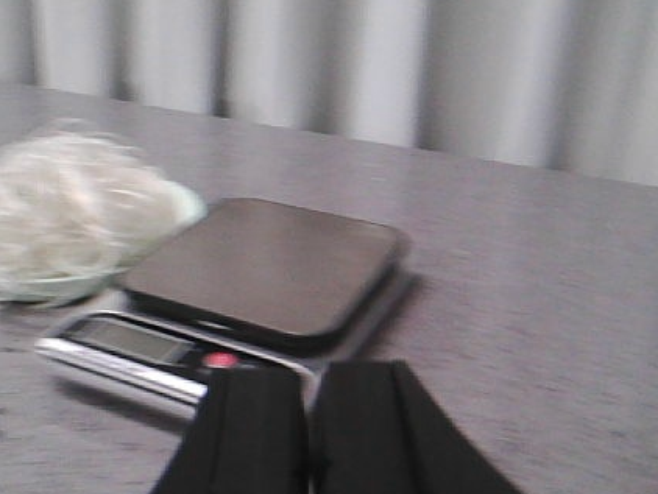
Looking at this photo, what's the depth of point (640, 451)? 38.4 cm.
Between point (470, 259) and point (618, 317), how far is it? 10.5 cm.
Along the viewing direction, how far away is point (217, 301)? 41.6 cm.
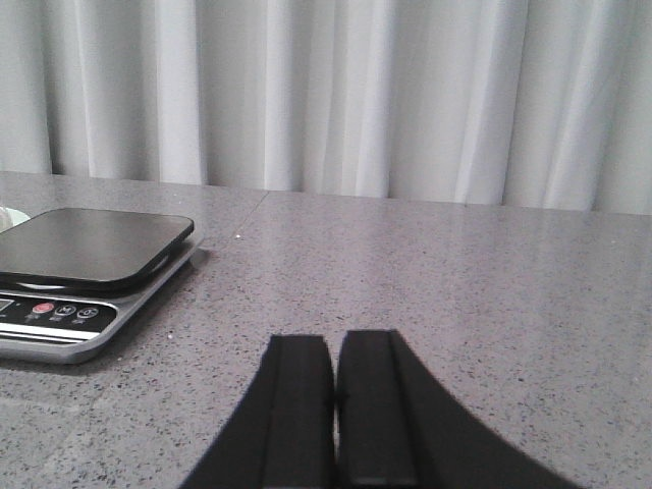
Looking at this photo, what's the depth of point (368, 109)? 70.1 cm.
Between point (648, 336) and point (179, 428), how far is it? 34.7 cm.
Along the viewing direction, how far away is point (359, 129)? 72.0 cm.
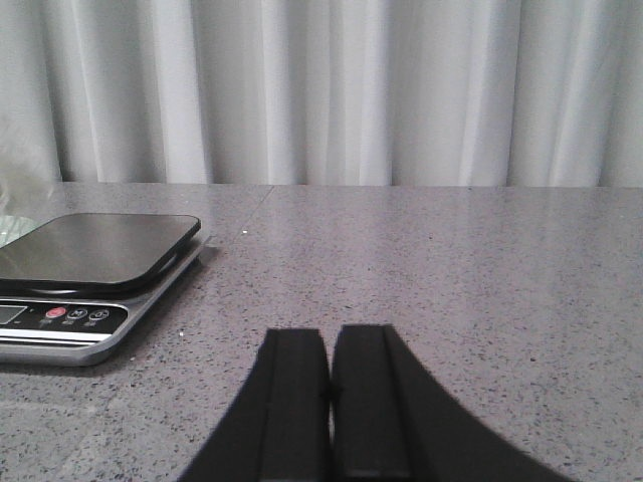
Looking at this photo, what's the depth of point (177, 108)? 72.1 cm.
Between point (86, 170) and point (151, 267), how far is it? 51.7 cm.
Along the viewing direction, how far away is point (300, 343)? 9.6 cm.
